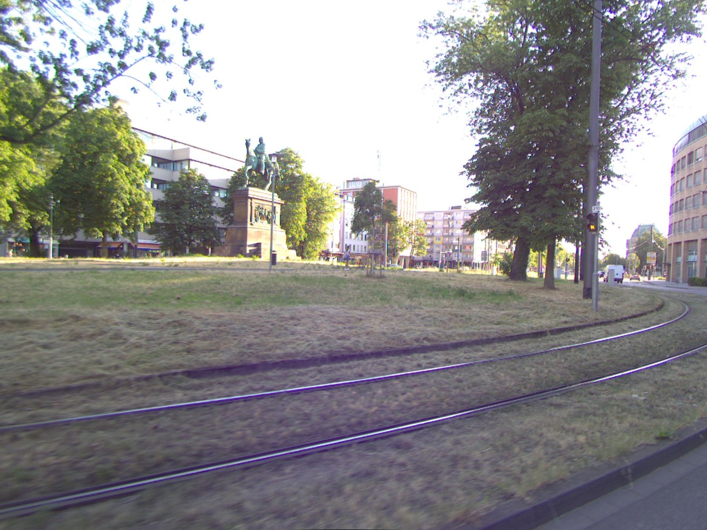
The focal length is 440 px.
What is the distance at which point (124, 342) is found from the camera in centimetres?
594

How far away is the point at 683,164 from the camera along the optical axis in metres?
73.4

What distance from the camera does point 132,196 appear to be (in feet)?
142

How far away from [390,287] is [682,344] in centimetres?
864

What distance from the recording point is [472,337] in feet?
26.4

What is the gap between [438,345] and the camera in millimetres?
7472

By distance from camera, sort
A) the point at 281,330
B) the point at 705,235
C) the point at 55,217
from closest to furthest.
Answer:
the point at 281,330 < the point at 55,217 < the point at 705,235

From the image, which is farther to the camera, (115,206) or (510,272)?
(115,206)

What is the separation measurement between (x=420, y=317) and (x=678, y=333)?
19.8ft

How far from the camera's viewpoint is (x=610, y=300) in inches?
630

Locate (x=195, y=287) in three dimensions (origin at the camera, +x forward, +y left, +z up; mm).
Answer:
(11899, 4334, -586)

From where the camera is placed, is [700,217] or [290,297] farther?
[700,217]

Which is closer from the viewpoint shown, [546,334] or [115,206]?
[546,334]

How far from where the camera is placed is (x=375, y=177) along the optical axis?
20.7 metres

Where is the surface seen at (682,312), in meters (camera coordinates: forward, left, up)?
(14.92, -11.19, -1.56)

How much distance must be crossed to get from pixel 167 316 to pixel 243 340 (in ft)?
6.38

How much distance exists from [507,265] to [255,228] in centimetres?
2080

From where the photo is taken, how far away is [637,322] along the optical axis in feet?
38.8

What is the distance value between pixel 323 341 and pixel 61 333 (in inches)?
148

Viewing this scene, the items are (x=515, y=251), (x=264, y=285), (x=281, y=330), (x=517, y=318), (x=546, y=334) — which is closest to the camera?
(x=281, y=330)

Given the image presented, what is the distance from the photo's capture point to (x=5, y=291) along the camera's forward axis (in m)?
9.33

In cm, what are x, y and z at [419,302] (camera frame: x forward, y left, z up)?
(1174, -177, -97)

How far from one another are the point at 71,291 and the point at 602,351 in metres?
11.0
